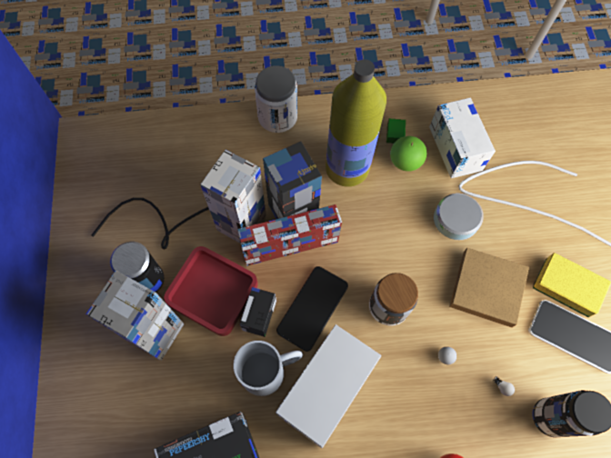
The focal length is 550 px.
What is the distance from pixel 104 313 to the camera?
0.779 meters

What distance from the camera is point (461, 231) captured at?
1030mm

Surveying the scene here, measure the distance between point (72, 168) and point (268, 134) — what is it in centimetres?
41.0

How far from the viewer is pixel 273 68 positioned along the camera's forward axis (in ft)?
3.469

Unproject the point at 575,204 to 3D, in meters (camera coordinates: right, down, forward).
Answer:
(0.518, -0.046, 1.091)

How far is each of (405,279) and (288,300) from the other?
8.67 inches

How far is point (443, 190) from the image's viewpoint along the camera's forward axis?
1.099 metres

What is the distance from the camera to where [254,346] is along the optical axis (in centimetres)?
90.5

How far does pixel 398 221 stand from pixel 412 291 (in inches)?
7.65

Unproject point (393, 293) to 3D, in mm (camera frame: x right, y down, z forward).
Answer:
(144, 105, 917)

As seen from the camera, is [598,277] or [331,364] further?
[598,277]

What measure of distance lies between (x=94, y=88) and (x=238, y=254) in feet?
4.168

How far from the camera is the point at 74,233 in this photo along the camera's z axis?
1055mm

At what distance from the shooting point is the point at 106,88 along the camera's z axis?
78.01 inches

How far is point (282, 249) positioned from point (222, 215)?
0.128 metres

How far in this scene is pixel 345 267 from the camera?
103.7 centimetres

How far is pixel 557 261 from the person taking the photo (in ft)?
3.324

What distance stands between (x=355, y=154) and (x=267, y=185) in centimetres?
16.4

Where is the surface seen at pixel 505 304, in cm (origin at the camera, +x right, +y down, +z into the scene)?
(35.0, 13.3, 98.9)
